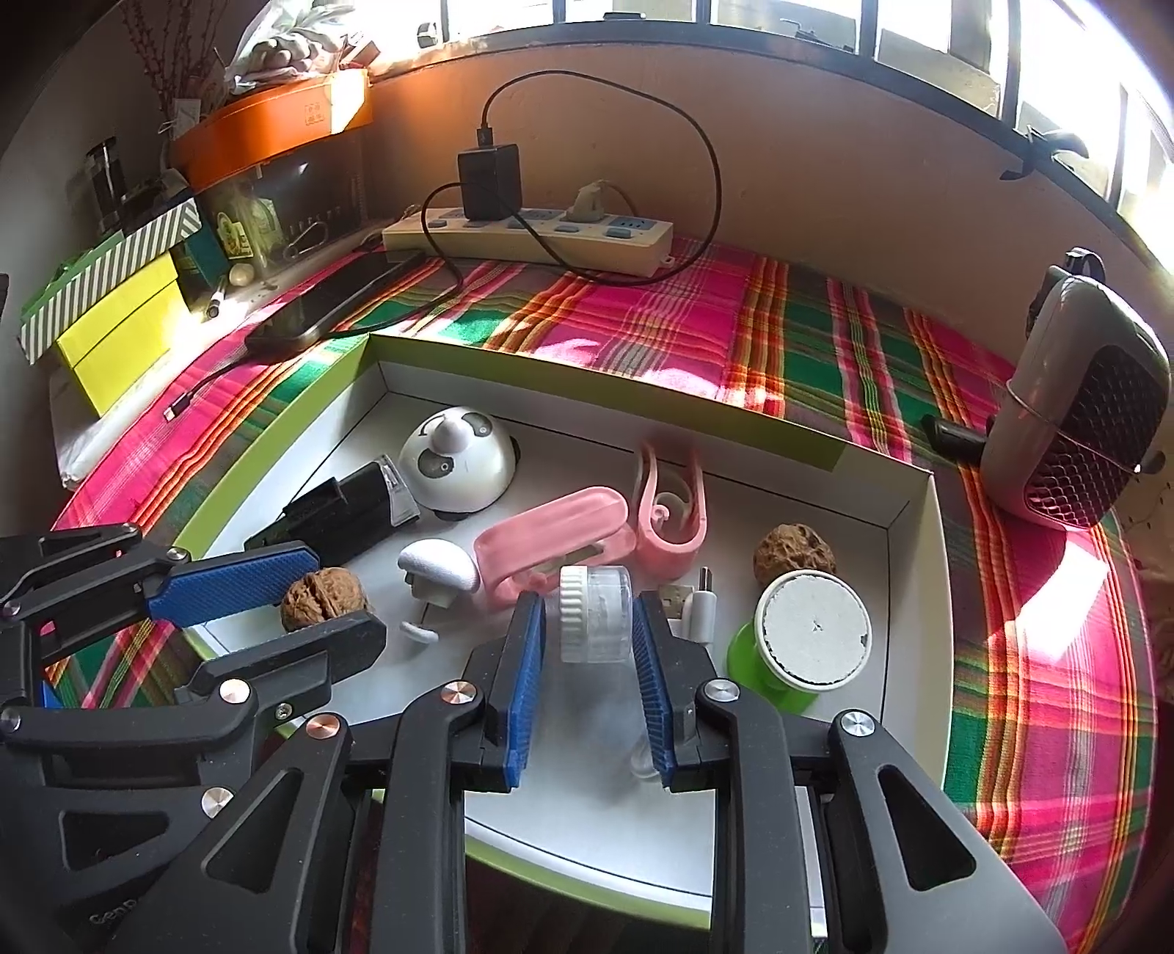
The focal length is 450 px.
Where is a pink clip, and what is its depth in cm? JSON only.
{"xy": [523, 551], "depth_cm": 12.6}
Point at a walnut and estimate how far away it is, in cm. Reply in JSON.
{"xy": [789, 548], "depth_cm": 12.3}
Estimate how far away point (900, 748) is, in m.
0.055
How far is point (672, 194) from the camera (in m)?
0.343
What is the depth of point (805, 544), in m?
0.123
